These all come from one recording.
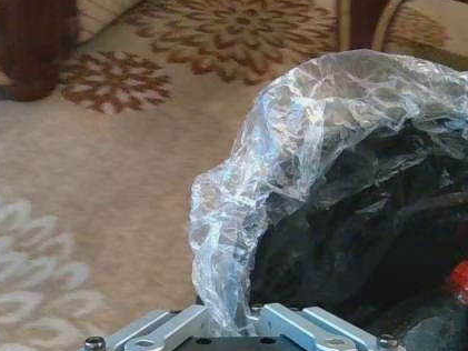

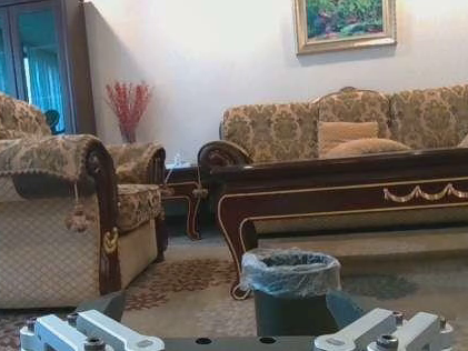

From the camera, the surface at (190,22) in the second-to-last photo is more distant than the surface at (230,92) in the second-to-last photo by 191 millimetres.
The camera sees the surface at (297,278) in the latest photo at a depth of 1066 millimetres.
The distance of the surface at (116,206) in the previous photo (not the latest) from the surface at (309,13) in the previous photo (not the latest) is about 879 millimetres.
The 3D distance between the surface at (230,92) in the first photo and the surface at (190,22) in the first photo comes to 299 millimetres.
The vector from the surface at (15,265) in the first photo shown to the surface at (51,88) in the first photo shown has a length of 381 millimetres.
